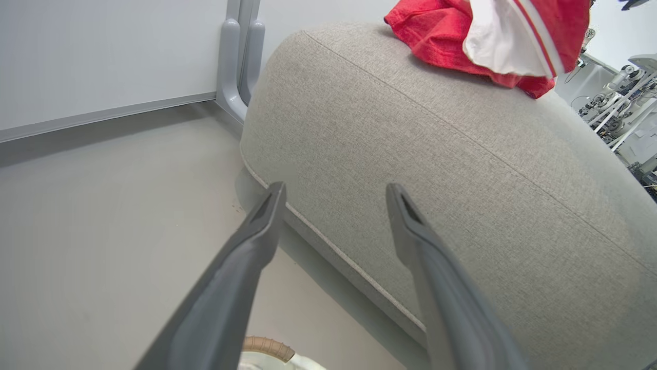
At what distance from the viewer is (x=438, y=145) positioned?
242 mm

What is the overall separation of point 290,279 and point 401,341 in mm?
207

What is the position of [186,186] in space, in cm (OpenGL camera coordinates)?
(-26.4, -1.8, -45.9)

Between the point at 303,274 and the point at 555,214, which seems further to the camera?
the point at 303,274

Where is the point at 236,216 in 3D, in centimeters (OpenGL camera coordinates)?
(-16.8, -7.1, -45.5)

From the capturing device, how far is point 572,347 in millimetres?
223

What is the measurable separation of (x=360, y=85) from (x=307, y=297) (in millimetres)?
327

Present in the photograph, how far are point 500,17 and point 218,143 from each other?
537mm

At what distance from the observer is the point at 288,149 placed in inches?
12.73

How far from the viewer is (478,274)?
24.4 cm

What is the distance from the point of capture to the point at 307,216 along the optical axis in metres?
0.354

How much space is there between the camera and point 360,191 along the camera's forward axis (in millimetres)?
285

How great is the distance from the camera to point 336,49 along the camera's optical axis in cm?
28.4

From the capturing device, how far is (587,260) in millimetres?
209

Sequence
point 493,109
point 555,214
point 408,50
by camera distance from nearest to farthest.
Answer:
point 555,214 → point 493,109 → point 408,50

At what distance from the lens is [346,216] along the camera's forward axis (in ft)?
1.021

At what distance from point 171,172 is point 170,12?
10.72 inches

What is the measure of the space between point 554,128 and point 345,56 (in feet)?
0.816

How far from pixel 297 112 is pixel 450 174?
0.180m

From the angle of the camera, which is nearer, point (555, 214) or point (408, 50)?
point (555, 214)

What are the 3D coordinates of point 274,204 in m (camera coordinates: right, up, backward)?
(-0.020, -0.010, -0.090)

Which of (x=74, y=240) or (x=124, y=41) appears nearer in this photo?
(x=74, y=240)

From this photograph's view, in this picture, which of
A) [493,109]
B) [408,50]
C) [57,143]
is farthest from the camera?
[57,143]
